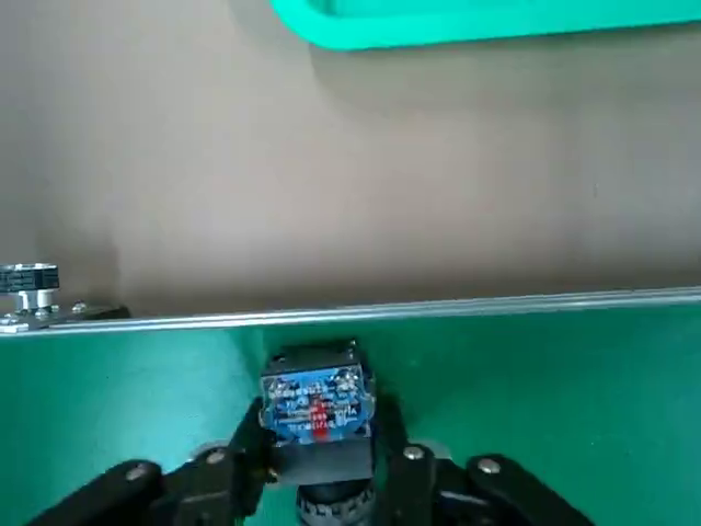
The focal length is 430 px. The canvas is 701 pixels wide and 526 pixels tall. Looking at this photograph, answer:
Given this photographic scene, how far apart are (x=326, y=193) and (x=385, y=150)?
0.04 meters

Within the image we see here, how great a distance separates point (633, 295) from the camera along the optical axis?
156 mm

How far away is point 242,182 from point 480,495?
0.19 metres

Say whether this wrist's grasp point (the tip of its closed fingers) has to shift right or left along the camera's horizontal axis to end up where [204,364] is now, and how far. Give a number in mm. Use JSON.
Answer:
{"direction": "left", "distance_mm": 49}

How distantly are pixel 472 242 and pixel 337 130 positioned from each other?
0.09 metres

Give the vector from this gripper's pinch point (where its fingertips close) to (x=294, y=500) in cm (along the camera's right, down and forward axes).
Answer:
(-1.4, 3.7, 0.9)

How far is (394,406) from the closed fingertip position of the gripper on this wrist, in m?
0.03

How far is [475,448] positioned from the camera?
16.2 centimetres

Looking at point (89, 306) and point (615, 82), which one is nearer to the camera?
point (615, 82)

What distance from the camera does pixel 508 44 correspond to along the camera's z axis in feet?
0.71

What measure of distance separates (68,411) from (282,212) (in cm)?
13.2

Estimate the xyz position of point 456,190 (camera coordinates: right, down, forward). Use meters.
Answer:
(0.055, -0.040, 0.224)

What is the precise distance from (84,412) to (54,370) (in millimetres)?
21

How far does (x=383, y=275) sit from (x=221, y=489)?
0.15m

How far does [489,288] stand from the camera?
0.744 ft

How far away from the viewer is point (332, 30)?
19.1cm

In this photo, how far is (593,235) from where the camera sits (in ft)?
0.73

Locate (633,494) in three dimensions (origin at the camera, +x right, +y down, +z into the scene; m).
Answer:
(0.106, 0.087, 0.159)

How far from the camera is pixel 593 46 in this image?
21.5 cm

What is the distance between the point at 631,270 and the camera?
0.22 m

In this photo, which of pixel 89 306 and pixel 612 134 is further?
pixel 89 306

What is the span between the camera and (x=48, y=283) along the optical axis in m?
0.20

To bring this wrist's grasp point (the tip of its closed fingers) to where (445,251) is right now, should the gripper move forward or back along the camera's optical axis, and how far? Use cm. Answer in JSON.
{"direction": "forward", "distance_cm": 7.1}

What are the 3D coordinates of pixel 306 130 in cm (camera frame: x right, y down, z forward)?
(-2.5, -7.2, 22.7)
